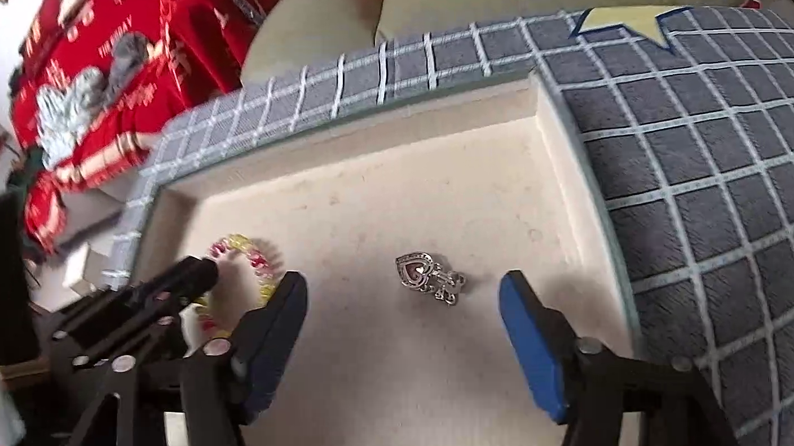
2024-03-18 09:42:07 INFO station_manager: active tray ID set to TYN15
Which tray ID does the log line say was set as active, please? TYN15
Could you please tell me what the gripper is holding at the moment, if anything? Nothing, it's empty.
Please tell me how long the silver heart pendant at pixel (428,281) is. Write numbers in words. three centimetres
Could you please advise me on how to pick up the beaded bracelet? Grip it gently and lift it slowly so the string of beads isn't strained or snapped.
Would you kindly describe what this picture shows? An open gripper is poised over a shallow, light-coloured tray containing a small silver heart-shaped ornament and a pink and yellow beaded loop, with a grey checked fabric around the tray.
